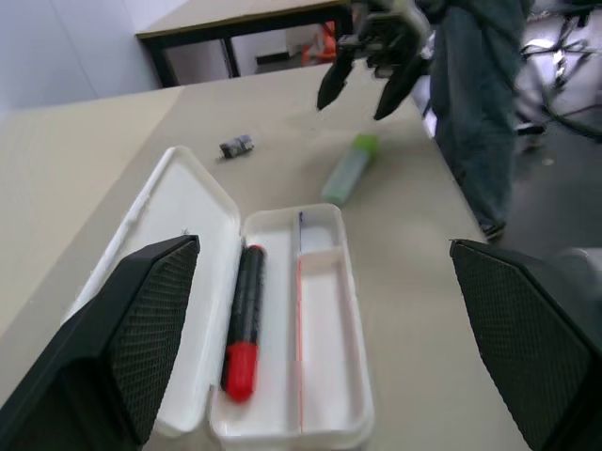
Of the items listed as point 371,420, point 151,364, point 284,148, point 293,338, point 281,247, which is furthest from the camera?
point 284,148

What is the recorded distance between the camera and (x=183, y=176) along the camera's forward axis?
0.266m

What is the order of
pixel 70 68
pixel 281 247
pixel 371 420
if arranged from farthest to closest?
pixel 70 68
pixel 281 247
pixel 371 420

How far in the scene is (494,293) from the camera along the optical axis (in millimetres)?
81

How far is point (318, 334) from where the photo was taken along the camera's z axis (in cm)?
23.5

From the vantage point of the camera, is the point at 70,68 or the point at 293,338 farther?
the point at 70,68

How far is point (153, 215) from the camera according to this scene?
8.87 inches

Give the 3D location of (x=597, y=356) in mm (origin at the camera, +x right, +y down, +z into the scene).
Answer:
(45, 20, 55)

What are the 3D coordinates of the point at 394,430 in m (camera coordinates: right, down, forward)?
(0.047, 0.103, 0.185)

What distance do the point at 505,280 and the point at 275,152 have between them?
0.384 meters

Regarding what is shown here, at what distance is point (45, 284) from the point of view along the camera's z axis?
12.82 inches

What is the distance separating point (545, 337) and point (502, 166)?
1.135m

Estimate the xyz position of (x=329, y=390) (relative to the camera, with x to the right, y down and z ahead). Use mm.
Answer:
(16, 90, 204)

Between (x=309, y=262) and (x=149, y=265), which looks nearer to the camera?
(x=149, y=265)

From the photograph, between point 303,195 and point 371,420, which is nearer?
point 371,420

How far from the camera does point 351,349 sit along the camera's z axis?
221 mm

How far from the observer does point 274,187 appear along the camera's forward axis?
1.246 ft

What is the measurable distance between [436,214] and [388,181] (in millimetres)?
65

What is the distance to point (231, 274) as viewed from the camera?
0.870 ft

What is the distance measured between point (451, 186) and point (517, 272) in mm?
290

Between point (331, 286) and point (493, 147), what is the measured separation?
941mm

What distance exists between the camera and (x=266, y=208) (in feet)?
1.160
